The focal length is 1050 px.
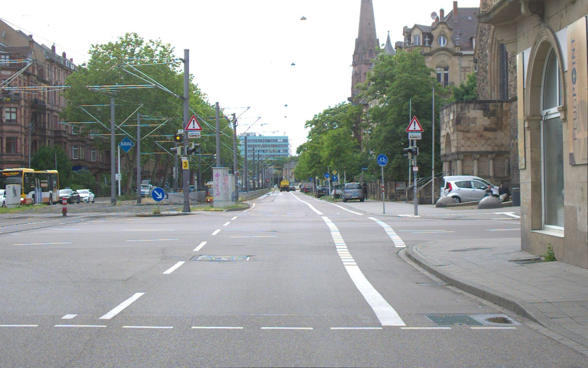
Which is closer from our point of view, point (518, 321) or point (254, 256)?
point (518, 321)

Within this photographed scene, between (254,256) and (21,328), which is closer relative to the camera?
(21,328)

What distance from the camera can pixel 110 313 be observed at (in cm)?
1202

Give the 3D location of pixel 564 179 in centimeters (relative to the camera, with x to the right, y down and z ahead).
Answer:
(506, -1, 1944)

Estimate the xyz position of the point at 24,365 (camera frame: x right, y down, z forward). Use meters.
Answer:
(-2.13, 1.46, 8.34)

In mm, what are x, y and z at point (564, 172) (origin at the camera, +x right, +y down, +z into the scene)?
(5050, -138, 19454)

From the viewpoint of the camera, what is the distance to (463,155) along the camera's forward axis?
7192 centimetres

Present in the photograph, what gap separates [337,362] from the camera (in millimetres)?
8748

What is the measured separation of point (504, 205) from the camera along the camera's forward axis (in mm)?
53381

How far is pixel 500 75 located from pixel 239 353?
70411 millimetres

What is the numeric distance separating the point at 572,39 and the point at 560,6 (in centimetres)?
99

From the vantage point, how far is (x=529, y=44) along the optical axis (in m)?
20.3

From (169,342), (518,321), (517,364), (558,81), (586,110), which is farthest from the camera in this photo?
(558,81)

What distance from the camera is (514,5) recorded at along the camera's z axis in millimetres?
19173

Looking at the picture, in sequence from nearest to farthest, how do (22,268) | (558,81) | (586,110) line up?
(586,110)
(22,268)
(558,81)

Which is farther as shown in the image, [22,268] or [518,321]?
[22,268]

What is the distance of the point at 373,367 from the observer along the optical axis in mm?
8507

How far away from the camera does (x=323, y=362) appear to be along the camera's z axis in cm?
880

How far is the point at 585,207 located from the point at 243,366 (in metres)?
9.41

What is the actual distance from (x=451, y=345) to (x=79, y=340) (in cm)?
346

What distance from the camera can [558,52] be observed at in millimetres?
18798

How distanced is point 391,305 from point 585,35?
19.5 ft

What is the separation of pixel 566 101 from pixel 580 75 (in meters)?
1.71
